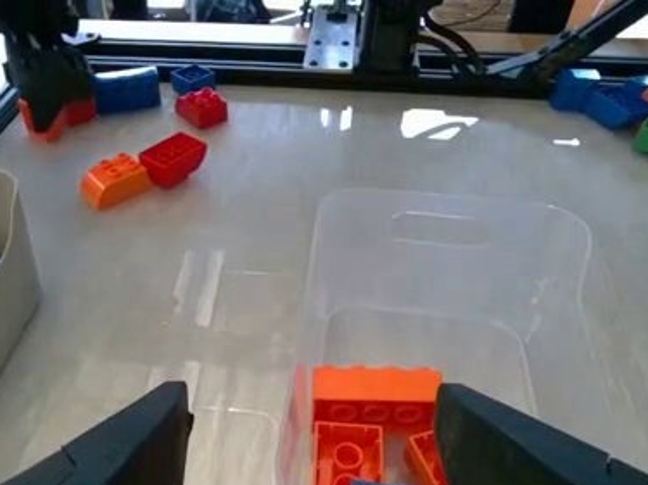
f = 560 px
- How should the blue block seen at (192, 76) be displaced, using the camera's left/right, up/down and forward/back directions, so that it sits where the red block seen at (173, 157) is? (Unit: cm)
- Left by 0.6 cm, down by 10.8 cm, back by 9.8 cm.
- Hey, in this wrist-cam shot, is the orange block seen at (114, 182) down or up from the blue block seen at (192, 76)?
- Down.
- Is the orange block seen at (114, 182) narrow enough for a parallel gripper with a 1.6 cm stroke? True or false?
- False.
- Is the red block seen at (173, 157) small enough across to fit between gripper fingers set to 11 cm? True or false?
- True.
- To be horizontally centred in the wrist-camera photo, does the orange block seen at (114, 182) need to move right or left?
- Right.
